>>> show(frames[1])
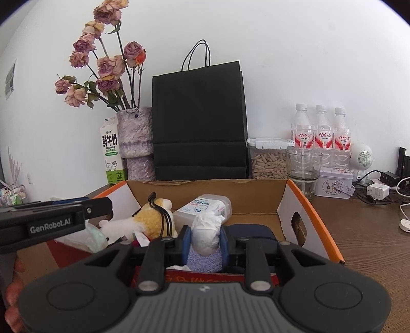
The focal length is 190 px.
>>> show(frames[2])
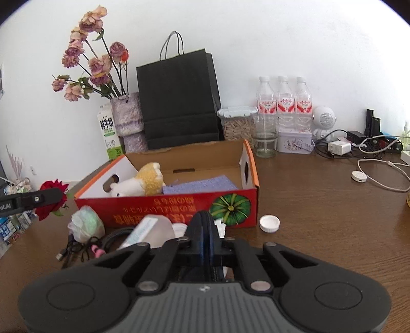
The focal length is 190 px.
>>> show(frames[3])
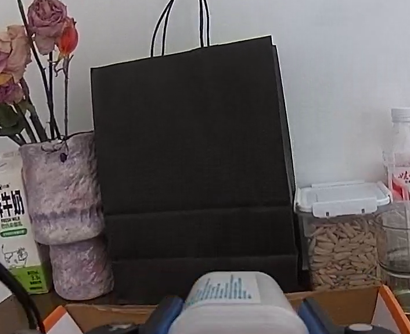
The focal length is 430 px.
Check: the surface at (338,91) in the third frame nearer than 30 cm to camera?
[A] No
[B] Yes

[A]

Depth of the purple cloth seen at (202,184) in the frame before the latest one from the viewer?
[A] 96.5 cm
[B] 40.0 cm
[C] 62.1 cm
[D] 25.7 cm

[B]

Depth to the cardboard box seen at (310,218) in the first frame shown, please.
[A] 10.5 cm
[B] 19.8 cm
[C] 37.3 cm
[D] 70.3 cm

[B]

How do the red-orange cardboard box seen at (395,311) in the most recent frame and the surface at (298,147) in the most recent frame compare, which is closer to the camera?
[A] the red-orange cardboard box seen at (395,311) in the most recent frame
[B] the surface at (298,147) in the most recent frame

[A]

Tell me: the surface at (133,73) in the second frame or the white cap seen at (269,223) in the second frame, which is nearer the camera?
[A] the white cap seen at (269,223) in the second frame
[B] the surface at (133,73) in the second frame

[A]

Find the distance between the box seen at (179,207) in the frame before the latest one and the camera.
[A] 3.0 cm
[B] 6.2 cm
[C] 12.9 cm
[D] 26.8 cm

[D]

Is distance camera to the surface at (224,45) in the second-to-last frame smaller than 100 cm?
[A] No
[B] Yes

[B]

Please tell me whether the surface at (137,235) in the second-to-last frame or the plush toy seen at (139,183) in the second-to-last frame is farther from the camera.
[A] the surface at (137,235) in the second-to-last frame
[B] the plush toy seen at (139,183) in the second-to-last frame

[B]

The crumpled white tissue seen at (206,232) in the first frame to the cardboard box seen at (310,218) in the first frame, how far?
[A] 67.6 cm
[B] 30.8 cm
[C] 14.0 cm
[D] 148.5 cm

[C]

